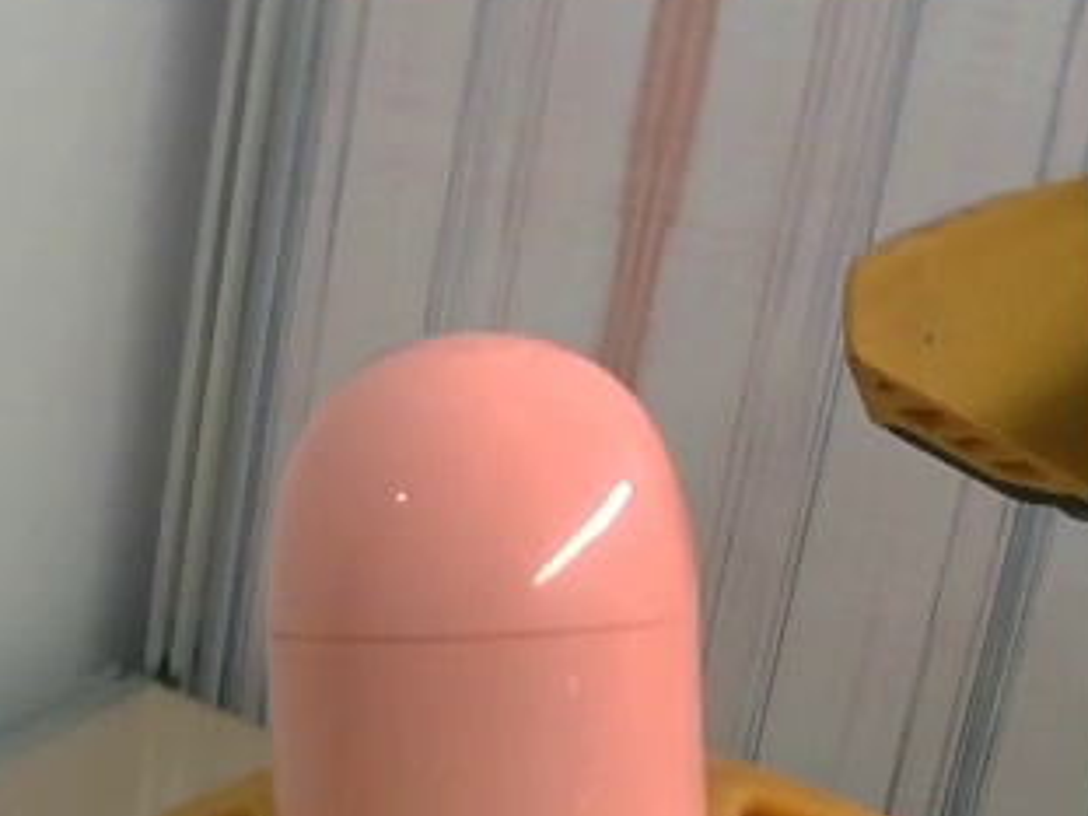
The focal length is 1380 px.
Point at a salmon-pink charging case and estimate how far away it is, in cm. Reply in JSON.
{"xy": [484, 583], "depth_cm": 6.2}
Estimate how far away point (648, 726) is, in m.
0.065
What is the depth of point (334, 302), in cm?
85.2
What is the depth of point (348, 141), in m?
0.837
